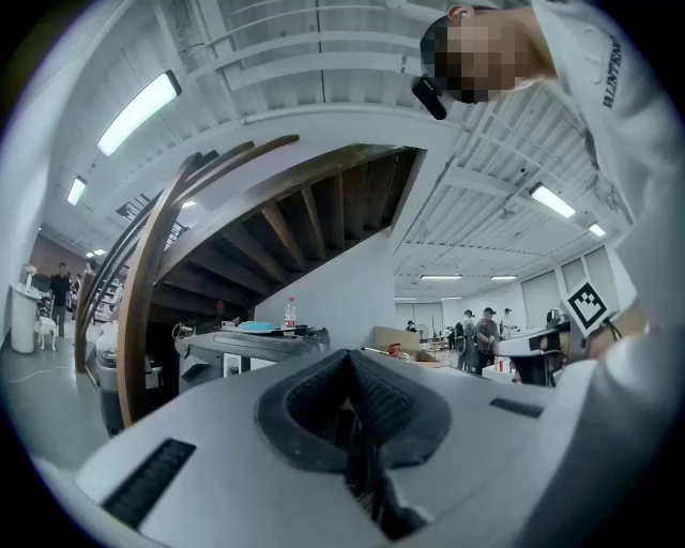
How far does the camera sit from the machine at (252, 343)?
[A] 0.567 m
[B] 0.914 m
A
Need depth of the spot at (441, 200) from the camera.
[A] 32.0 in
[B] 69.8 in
B
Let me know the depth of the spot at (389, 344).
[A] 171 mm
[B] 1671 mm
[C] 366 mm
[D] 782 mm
B
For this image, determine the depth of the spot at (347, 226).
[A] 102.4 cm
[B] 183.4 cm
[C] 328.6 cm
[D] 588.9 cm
B
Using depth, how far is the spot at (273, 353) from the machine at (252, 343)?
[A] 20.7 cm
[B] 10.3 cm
B
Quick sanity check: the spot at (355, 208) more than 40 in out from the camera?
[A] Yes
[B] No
A
